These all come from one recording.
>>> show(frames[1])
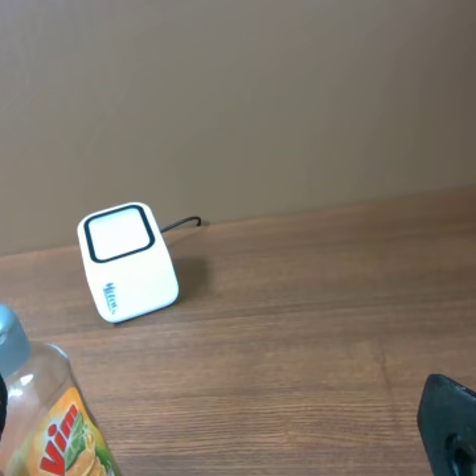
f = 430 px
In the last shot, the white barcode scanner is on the left.
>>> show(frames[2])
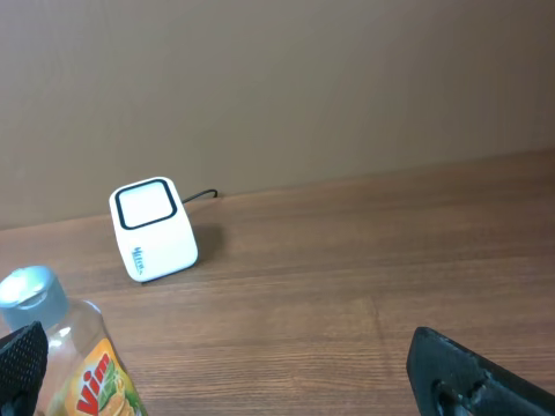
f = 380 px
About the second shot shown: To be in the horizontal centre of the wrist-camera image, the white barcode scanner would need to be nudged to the right.
